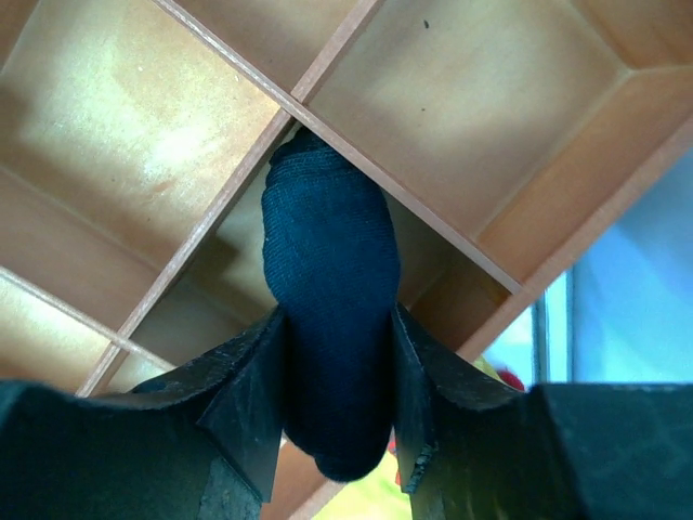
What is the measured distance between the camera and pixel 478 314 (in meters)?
0.135

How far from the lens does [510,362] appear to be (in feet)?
0.618

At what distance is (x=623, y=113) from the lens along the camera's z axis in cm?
13.7

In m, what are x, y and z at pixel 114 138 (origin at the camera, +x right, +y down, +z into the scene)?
(-0.084, -0.042, 0.147)

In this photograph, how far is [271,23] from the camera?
0.448 ft

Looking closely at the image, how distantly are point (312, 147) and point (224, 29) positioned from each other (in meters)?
0.052

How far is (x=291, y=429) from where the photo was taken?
0.131m

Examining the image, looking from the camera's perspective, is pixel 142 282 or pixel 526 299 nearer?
pixel 526 299

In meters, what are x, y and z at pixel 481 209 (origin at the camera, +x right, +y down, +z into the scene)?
(0.048, -0.019, 0.163)

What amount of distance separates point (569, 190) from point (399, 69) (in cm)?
6.9

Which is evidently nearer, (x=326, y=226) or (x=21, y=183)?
(x=326, y=226)

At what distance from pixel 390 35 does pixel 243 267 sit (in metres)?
0.099

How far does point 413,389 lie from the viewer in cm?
8.7

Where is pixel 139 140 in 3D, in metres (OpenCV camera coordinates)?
(-0.076, -0.041, 0.148)

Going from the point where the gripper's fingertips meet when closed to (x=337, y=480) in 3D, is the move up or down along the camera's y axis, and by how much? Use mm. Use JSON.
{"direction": "down", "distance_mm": 50}

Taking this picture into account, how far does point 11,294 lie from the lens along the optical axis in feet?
0.541

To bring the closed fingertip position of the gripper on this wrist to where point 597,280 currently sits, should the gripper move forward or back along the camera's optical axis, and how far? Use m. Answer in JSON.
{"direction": "forward", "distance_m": 0.039}

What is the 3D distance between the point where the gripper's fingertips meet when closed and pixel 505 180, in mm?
79

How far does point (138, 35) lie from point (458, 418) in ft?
0.494

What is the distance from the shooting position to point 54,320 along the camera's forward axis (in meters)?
0.170

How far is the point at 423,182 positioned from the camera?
0.158 m

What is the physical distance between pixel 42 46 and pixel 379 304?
0.446ft

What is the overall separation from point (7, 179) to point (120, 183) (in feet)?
0.121

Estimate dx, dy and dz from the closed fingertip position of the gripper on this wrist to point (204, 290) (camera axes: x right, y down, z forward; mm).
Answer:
(-55, -5, 19)

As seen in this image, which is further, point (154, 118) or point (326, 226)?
point (154, 118)
